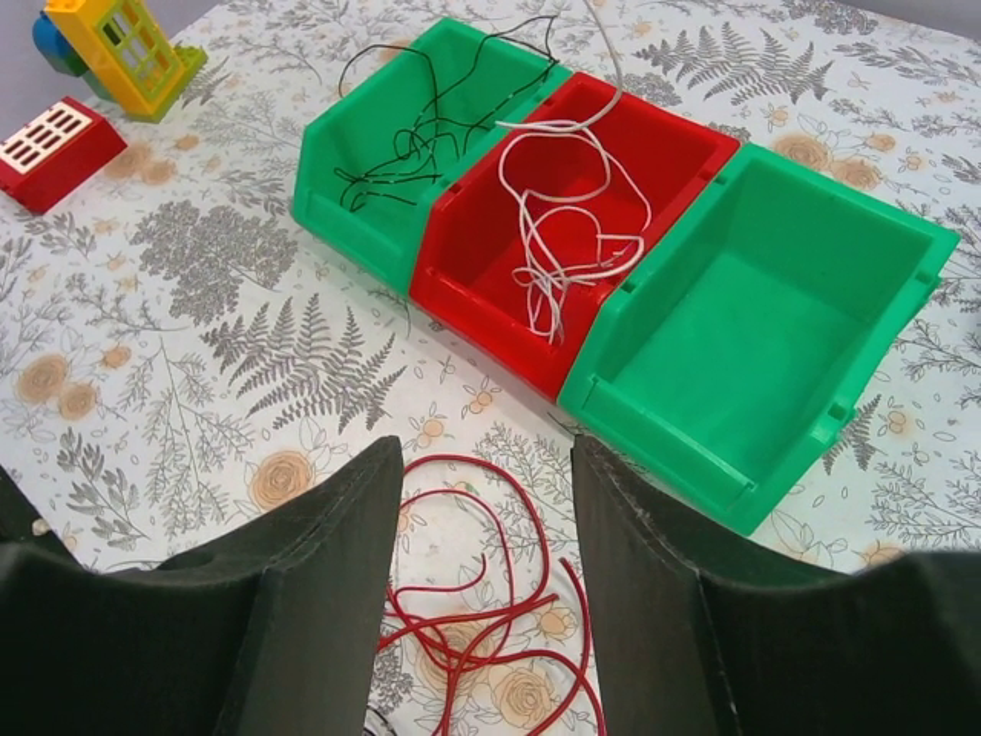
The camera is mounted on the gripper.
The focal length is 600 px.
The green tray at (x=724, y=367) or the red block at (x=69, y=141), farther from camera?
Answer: the red block
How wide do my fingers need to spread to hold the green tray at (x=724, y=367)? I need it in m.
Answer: 0.118 m
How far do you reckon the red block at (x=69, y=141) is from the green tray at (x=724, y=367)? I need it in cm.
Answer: 55.5 cm
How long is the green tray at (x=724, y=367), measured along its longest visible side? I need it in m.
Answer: 0.183 m
